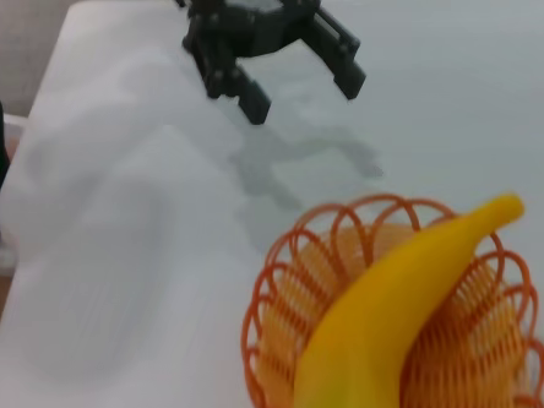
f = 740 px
### Pixel column 501, row 97 — depth? Use centimetres. Just the number.
60.7

### dist pixel column 153, row 20 to pixel column 287, row 357? Use centimetres. Just the number.
52.1

### How far from the camera would you say pixel column 10, row 3 is? Use centimetres. Just the number.
300.0

### What is the distance between the camera and pixel column 523, row 90? Use centimetres. Just the number.
61.8

### Measure pixel column 523, row 90 to pixel column 293, row 148, straight line. Use centimetres. Just the number.
21.6

